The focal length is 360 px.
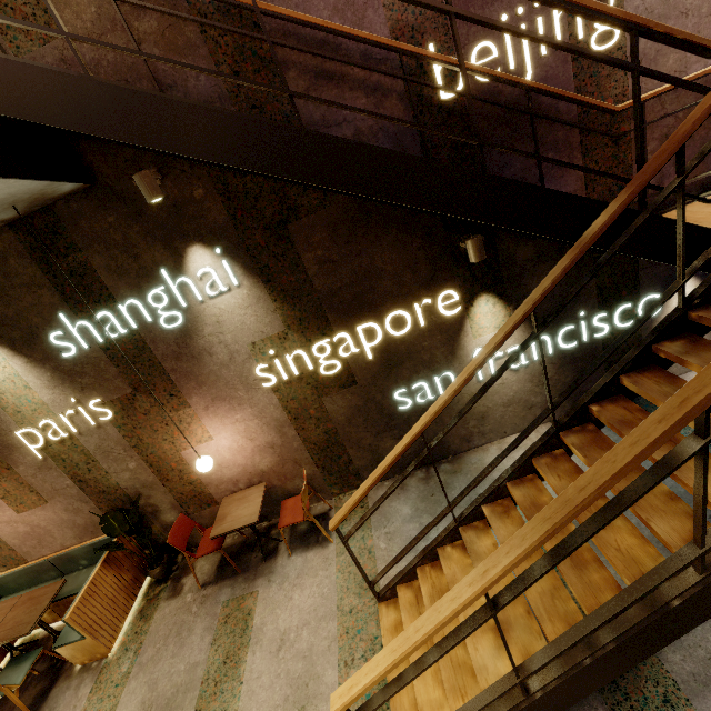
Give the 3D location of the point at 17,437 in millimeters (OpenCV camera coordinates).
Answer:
(-4167, 1006, 4379)

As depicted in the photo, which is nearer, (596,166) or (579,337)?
(596,166)

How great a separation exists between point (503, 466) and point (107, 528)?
5.01 meters

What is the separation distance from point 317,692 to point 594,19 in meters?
5.36

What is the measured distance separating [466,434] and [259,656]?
3412mm

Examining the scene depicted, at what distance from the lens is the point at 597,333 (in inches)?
171

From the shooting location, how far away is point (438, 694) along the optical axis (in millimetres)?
2602

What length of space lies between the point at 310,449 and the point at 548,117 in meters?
4.44

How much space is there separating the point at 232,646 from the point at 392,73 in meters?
5.83

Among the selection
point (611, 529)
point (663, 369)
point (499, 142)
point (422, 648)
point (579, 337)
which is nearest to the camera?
point (611, 529)

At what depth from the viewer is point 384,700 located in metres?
1.95

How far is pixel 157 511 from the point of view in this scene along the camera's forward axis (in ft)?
16.4

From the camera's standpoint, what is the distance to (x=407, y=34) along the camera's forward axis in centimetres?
308

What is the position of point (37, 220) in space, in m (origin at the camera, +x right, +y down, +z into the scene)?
(-3.09, -1.31, 3.45)

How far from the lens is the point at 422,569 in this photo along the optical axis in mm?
3271

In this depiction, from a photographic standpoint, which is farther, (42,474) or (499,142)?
(42,474)

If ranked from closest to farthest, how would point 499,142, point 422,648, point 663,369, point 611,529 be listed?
point 611,529, point 663,369, point 422,648, point 499,142

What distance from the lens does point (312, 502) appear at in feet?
16.9

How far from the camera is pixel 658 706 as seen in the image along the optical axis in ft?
7.82

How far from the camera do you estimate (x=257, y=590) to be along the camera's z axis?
14.1 ft

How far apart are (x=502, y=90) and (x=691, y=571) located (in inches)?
152

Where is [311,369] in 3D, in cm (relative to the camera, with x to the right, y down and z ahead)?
(-53, 17, 427)

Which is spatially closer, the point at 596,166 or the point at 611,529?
the point at 611,529
